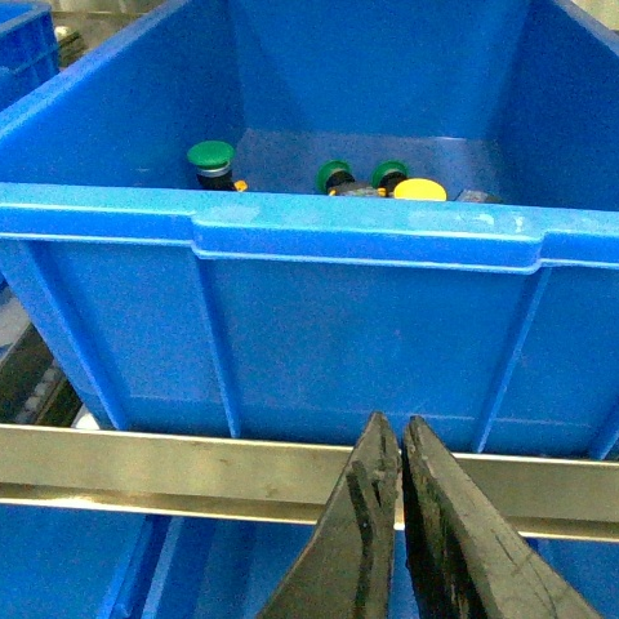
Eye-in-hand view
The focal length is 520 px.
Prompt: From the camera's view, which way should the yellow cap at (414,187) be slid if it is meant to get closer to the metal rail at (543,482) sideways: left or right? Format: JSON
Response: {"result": "right"}

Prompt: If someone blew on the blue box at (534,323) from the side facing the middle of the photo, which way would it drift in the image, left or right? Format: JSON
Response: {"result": "right"}

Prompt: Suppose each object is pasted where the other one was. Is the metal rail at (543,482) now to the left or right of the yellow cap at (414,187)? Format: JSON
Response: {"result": "left"}

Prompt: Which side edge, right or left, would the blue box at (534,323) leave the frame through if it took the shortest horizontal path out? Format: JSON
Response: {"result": "right"}

